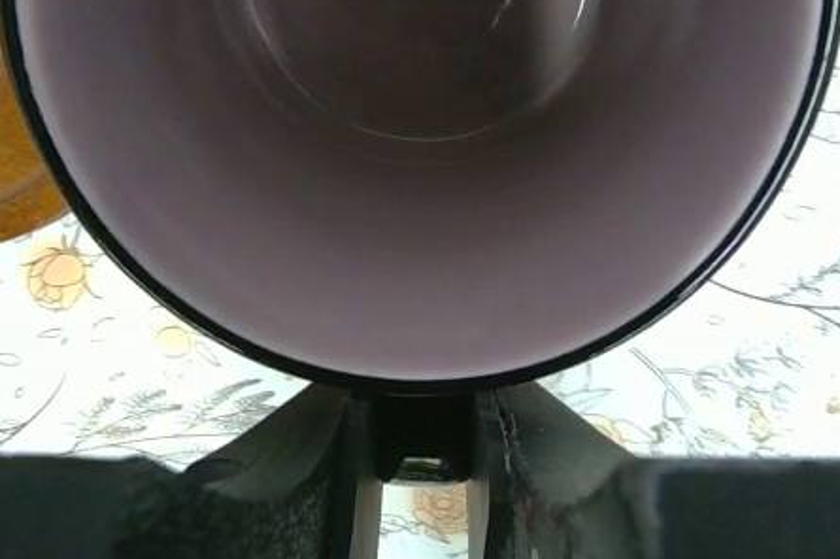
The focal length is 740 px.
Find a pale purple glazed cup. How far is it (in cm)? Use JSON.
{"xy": [416, 76], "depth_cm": 13.6}
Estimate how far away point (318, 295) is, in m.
0.097
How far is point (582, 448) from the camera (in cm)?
8.0
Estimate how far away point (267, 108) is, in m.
0.120
